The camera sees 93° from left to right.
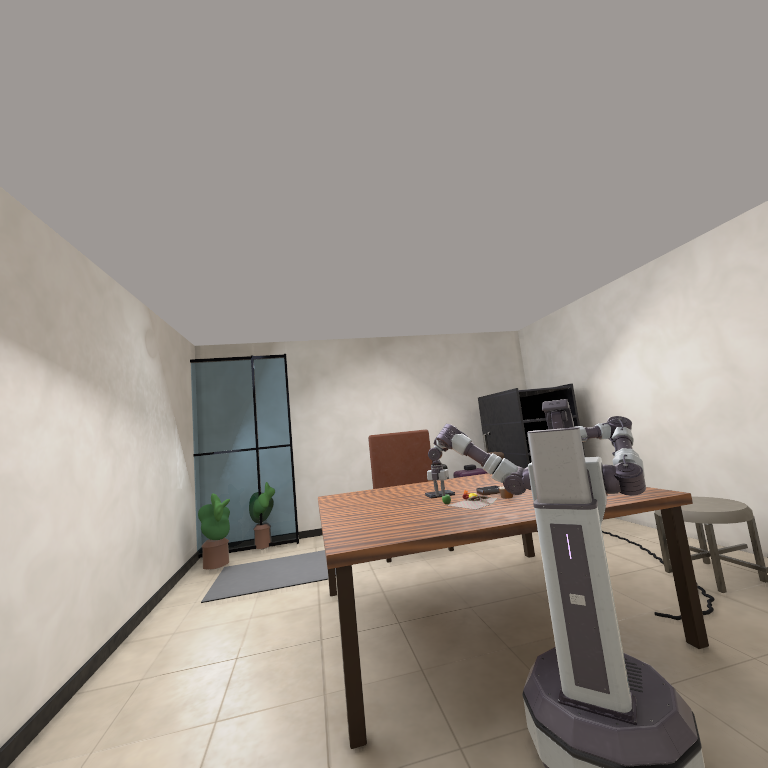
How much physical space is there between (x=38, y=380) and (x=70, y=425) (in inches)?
13.83

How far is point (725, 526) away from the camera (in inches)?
119.46

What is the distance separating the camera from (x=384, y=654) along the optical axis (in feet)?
6.738

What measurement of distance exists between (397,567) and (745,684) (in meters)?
2.309

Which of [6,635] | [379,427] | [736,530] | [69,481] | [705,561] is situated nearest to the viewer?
[6,635]

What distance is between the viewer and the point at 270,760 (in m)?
1.443

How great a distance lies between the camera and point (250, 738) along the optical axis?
5.124ft

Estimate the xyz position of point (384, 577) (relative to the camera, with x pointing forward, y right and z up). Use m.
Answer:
(3.139, 0.004, -1.671)

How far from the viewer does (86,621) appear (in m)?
2.156

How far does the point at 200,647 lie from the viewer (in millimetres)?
2325

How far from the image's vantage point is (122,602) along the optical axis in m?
2.562

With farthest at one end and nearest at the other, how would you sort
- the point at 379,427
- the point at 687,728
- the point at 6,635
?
1. the point at 379,427
2. the point at 6,635
3. the point at 687,728

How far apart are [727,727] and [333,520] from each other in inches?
72.31

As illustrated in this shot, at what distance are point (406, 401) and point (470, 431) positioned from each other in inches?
41.49

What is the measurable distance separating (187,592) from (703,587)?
4014 millimetres

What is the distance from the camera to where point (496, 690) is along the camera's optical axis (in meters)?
1.693

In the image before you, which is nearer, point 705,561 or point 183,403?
point 705,561

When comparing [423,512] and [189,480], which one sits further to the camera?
[189,480]

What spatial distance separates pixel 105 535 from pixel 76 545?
31.2 cm

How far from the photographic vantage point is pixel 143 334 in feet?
10.587

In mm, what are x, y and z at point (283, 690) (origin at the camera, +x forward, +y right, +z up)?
(1842, -509, -1553)

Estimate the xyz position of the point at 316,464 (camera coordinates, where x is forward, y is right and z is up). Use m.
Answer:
(4.826, -0.896, -1.069)
